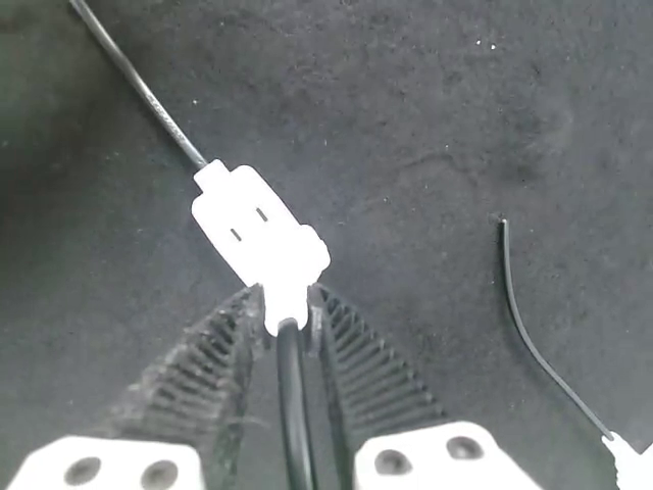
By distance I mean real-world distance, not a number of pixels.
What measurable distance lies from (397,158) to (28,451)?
7.53 inches

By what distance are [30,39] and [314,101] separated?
104mm

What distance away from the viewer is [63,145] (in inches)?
6.75

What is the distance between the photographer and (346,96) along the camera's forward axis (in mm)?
188

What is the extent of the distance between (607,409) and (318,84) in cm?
21.5

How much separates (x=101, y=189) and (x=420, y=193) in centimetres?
12.9

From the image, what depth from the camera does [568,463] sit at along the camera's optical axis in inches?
9.30

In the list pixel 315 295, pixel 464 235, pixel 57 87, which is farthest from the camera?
pixel 464 235

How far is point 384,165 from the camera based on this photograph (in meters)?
0.20

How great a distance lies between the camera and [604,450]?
0.24m

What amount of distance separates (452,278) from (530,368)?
6.2cm

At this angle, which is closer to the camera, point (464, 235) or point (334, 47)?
point (334, 47)

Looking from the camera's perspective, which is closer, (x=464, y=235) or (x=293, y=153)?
(x=293, y=153)

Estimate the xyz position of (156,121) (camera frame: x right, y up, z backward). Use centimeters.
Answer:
(-6.2, 4.4, -17.6)

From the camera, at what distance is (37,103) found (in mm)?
168

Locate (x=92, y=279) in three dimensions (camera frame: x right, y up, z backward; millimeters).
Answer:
(-88, -15, -180)

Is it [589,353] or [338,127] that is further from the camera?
[589,353]

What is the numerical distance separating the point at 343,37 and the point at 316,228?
77mm

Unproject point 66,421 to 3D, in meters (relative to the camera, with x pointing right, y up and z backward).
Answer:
(-0.101, -0.073, -0.186)

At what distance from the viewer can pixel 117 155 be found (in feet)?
0.57

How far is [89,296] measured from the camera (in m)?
0.18

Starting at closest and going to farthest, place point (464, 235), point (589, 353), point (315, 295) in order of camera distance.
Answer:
point (315, 295)
point (464, 235)
point (589, 353)

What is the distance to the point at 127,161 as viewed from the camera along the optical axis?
0.578 feet
